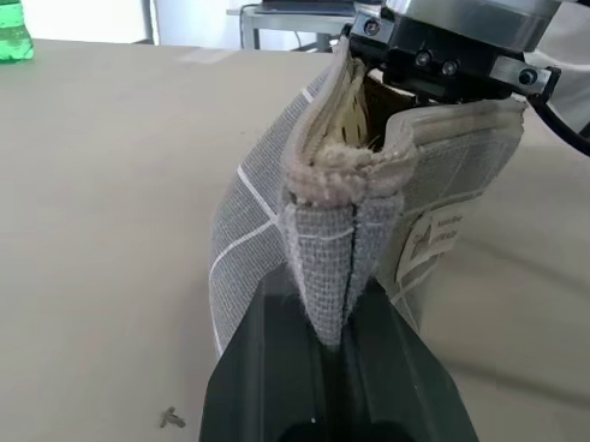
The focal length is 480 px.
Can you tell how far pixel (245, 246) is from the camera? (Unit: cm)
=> 12.8 cm
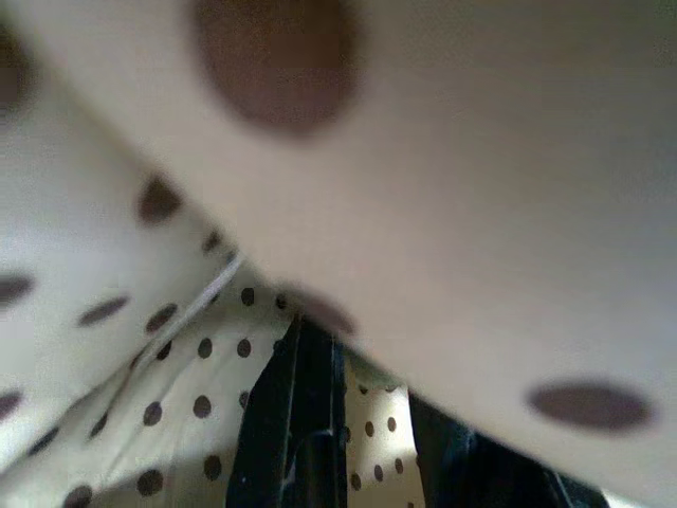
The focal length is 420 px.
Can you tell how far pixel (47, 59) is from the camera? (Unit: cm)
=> 6.0 cm
